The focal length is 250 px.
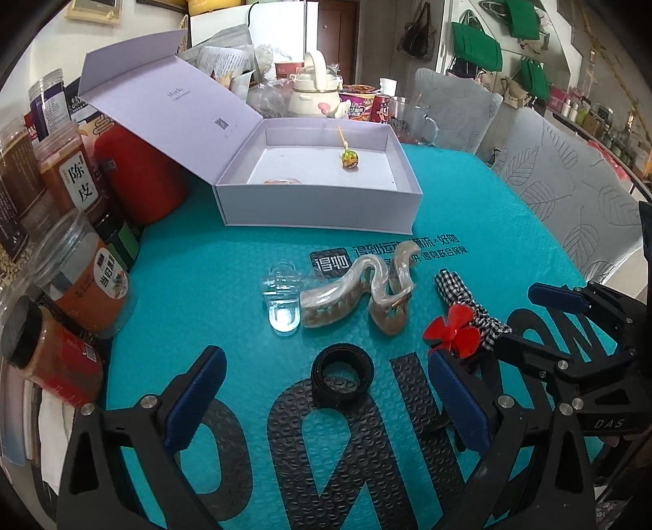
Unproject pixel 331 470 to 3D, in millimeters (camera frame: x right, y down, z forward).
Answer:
(5, 131, 132)

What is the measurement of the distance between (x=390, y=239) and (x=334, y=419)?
0.639 ft

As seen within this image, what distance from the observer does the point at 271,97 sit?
1.185ft

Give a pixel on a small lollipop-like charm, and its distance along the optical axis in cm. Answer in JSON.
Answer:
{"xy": [349, 159], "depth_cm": 34.1}

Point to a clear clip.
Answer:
[280,298]

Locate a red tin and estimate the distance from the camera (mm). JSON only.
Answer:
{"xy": [142, 175], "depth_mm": 235}

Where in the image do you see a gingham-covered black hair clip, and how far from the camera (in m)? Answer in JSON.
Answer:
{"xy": [481, 314], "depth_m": 0.178}

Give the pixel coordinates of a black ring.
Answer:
[342, 377]

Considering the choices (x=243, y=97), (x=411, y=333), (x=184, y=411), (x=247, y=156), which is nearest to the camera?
(x=184, y=411)

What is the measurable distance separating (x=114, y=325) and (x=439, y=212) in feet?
1.350

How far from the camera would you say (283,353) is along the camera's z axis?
0.188 m

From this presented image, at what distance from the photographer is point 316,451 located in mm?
141

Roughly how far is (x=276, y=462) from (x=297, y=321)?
113 millimetres

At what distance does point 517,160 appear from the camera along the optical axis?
42.4 cm

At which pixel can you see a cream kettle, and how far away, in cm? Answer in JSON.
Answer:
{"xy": [315, 88], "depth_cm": 33.8}

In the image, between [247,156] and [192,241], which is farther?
[247,156]

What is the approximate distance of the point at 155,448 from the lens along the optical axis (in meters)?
0.043

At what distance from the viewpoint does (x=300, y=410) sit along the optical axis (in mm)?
160

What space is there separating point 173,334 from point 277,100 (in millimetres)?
414

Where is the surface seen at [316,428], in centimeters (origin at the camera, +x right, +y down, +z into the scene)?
(-0.6, 10.7, 15.2)

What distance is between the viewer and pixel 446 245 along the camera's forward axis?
27.1cm

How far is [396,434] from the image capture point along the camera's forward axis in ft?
0.485

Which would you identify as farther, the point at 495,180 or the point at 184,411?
the point at 495,180
